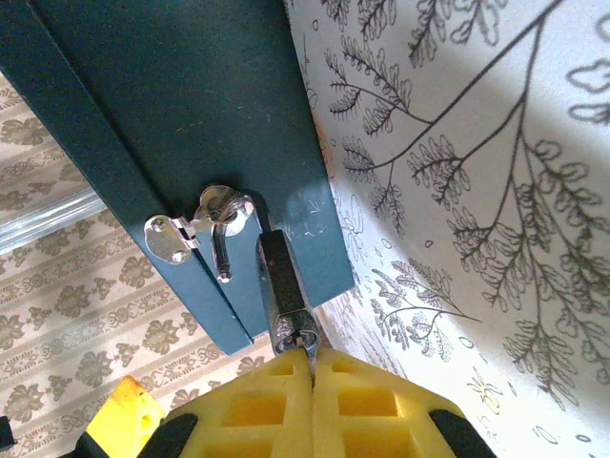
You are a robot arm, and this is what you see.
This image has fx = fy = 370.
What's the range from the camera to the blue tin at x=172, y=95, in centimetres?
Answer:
10.7 centimetres or so.
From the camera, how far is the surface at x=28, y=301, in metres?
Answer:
The camera is 0.740 metres from the surface at x=28, y=301.
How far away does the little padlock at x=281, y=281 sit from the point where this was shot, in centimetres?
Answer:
Estimated at 10.5 centimetres.
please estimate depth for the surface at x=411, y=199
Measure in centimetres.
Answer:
It's roughly 8.6 centimetres from the lens.
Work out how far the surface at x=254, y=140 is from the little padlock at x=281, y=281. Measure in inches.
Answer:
~2.0 inches
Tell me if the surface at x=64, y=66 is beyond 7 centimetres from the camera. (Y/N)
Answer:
Y
